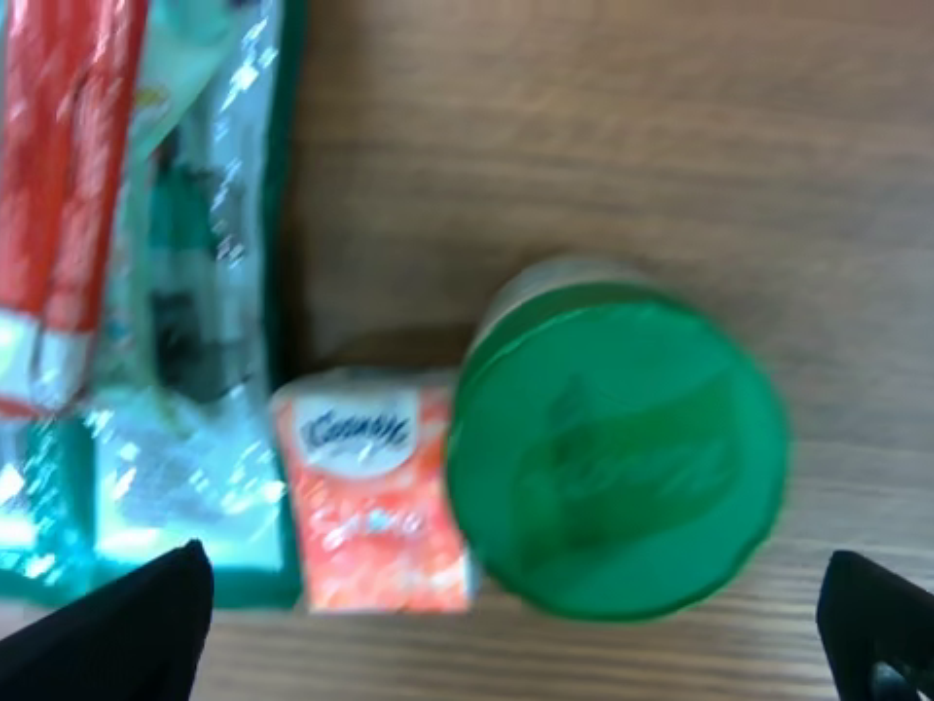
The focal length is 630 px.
Getting the orange pack seen at 372,493 to the green-lidded jar seen at 617,448 means moving it which way on screen, right or left?
right
Is the width of the green-lidded jar seen at 617,448 smaller than 6 inches?
yes
To get the green-lidded jar seen at 617,448 over to the orange pack seen at 372,493, would it have to move closer to the camera or farther from the camera?
farther
